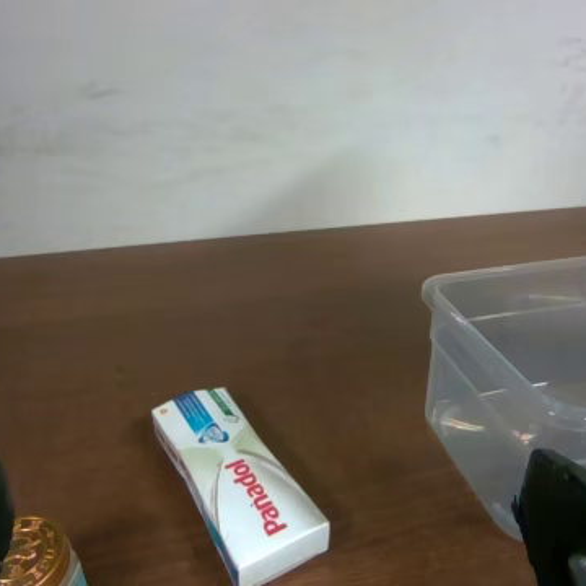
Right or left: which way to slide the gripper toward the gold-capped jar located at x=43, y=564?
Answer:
My answer: left.
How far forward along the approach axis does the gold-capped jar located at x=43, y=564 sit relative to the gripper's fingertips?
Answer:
I'd say 7.3cm.
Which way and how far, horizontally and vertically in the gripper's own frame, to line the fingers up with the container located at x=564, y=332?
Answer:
Shift 20.3cm right and 11.1cm down.
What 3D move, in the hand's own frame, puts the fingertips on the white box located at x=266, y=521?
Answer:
Go 0.1cm left, 14.3cm down and 11.3cm forward.
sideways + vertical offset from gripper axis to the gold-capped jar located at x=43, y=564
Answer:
Go 9.2cm left and 12.1cm down.
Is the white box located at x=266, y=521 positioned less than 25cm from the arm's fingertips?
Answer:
Yes.
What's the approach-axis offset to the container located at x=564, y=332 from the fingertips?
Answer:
24.2cm more.
